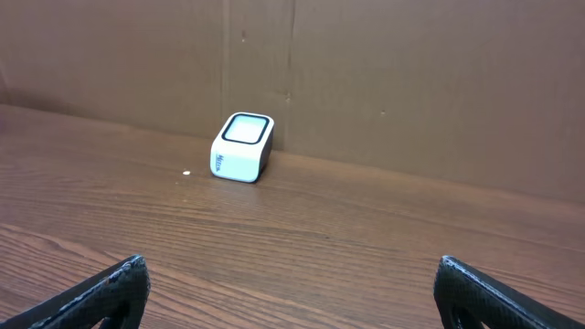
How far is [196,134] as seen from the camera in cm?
70.9

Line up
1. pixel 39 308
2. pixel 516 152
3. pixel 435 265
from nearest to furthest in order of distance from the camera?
pixel 39 308
pixel 435 265
pixel 516 152

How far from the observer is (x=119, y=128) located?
71.5cm

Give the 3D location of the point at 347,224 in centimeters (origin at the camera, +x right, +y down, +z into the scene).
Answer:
(8.5, 9.0, 43.6)

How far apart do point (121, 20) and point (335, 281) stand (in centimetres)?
69.1

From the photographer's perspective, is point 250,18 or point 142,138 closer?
point 250,18

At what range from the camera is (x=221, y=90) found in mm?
650

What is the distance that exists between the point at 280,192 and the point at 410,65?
0.332 metres

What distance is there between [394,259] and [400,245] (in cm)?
3.3

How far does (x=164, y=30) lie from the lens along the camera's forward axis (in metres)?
0.629

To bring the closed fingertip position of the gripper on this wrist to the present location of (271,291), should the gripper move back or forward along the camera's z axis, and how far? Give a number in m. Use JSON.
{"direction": "forward", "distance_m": 0.221}

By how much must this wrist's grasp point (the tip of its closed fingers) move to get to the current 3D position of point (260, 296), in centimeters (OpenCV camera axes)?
(-3.1, 10.4, 21.3)

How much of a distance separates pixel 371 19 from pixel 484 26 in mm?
186

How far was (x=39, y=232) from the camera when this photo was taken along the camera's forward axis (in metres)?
0.366

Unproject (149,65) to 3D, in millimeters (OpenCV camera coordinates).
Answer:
(-319, -223, 671)

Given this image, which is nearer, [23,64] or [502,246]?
[502,246]

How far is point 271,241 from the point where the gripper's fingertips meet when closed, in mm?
302

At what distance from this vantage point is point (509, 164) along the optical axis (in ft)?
1.850

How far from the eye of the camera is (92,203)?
428mm

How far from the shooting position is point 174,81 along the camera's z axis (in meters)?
0.670

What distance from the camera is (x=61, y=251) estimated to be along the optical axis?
1.113 feet

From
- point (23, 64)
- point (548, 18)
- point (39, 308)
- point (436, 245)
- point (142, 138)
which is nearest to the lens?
point (39, 308)

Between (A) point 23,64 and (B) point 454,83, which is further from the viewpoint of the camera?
(A) point 23,64

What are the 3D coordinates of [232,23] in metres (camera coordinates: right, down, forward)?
(-0.114, -0.279, 0.589)

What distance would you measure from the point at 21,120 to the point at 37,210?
46.5 centimetres

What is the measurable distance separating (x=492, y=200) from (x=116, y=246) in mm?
610

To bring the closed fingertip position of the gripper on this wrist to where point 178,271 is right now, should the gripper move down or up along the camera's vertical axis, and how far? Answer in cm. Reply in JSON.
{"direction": "down", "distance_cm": 8.6}
